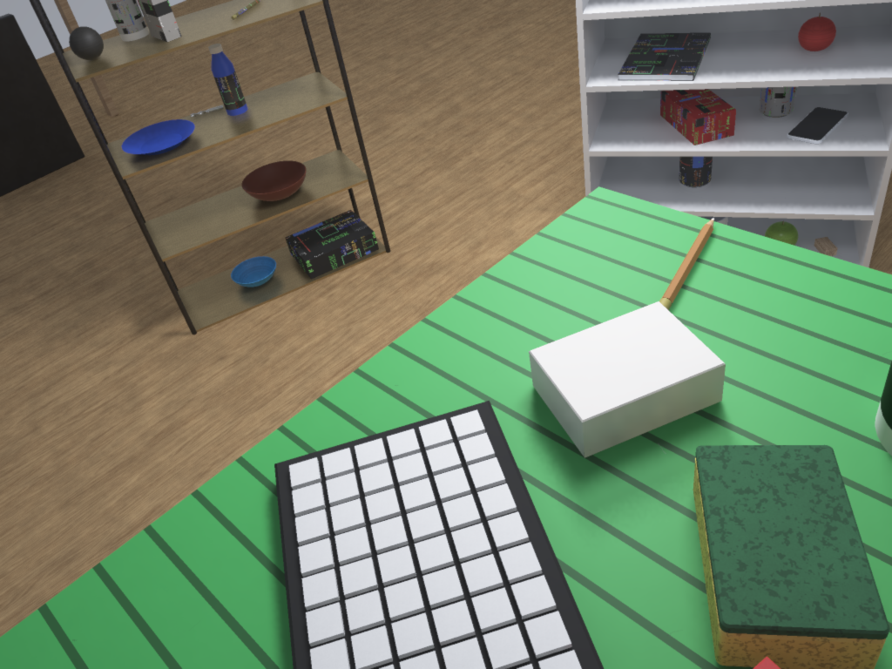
The z-distance from the camera to the sponge at (784, 559) is 12.7 inches.
The z-distance from the camera to the surface at (469, 571) is 14.3 inches.
The z-distance from the camera to the surface at (840, 435) is 16.1 inches.
The z-distance from the camera to the pencil at (686, 265) is 20.8 inches.
The z-distance from the camera to the box at (625, 377) is 16.7 inches.
The z-distance from the camera to the surface at (16, 73) is 107.6 inches.
The real-world distance between the pencil at (686, 265) and the surface at (393, 533) is approximately 11.1 inches.
